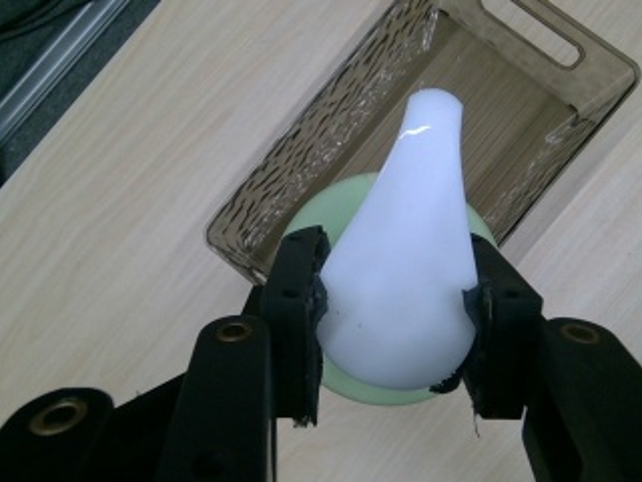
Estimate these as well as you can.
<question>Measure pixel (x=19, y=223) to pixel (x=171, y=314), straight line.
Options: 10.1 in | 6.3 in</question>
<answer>6.3 in</answer>
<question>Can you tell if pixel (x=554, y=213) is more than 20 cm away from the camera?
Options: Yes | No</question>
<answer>Yes</answer>
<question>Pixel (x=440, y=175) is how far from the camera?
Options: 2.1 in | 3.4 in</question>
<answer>3.4 in</answer>
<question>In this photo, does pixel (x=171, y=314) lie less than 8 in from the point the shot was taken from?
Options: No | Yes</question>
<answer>No</answer>
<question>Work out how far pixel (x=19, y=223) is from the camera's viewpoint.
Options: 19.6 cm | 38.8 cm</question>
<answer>38.8 cm</answer>
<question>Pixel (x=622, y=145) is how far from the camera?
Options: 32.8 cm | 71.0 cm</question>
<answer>32.8 cm</answer>
